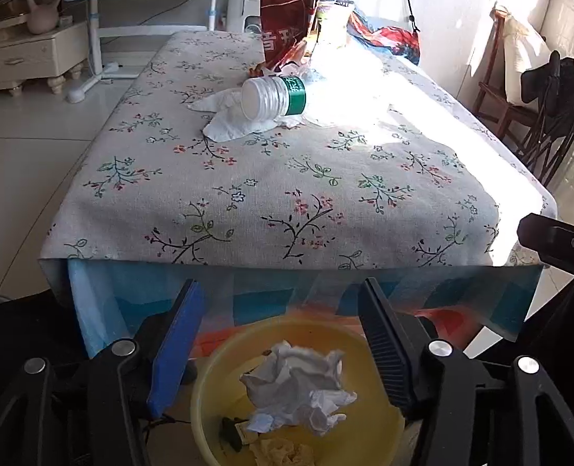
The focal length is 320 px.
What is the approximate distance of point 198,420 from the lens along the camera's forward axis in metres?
0.250

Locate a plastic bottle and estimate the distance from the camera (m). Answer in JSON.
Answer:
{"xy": [272, 102], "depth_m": 0.254}

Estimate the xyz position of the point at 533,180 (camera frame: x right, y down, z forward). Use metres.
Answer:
(0.304, -0.056, 0.306)

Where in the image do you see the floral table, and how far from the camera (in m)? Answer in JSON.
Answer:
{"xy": [280, 199], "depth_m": 0.217}

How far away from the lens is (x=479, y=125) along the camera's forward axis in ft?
1.295

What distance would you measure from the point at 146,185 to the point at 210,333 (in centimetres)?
17.5

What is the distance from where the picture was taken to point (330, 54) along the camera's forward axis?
305 mm

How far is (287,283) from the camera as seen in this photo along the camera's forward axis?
0.909 feet

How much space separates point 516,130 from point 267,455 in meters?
1.711

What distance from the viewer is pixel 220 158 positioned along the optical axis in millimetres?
241

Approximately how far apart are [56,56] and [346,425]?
1.625 metres

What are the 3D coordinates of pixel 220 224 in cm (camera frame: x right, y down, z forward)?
(-4.4, -0.5, 20.8)

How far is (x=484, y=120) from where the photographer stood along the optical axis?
1383mm

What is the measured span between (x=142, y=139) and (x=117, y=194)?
2.84 inches

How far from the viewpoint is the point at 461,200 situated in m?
0.253

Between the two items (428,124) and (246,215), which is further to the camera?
(428,124)

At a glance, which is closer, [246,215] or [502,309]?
[246,215]

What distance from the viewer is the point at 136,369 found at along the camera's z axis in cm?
7.1

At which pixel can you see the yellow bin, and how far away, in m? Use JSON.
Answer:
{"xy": [228, 454], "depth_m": 0.405}

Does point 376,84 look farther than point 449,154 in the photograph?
Yes
